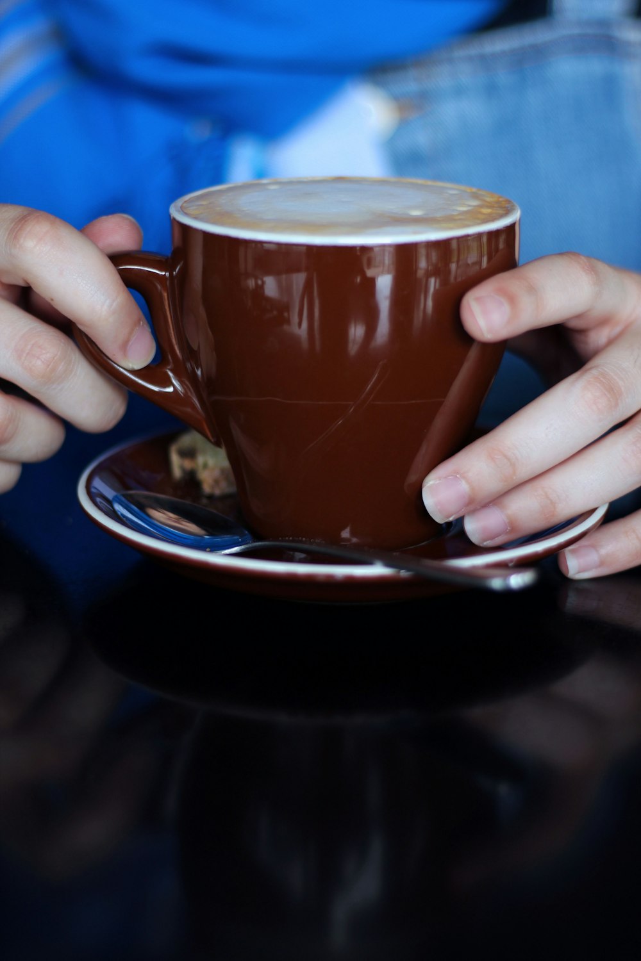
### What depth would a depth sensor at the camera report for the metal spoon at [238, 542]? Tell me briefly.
Approximately 38 centimetres.

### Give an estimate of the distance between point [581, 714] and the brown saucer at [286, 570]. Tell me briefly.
About 8 centimetres, straight-line.

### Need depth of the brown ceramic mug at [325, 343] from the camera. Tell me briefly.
I'd estimate 35 centimetres.

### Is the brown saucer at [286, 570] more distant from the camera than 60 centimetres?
No

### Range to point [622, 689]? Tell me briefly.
Approximately 33 centimetres.

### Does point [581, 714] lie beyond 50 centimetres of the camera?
No

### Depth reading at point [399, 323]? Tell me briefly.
34 centimetres.

